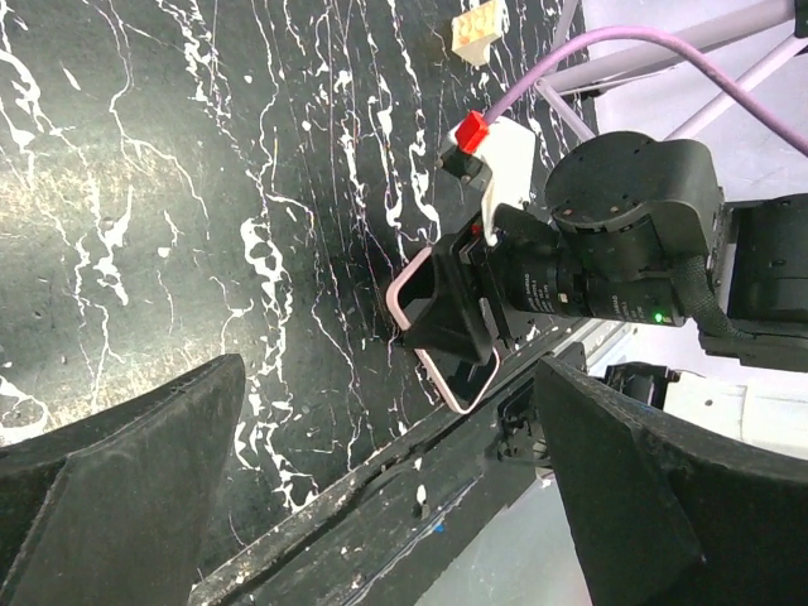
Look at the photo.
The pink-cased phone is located 25.0 centimeters from the end effector's fingertips.
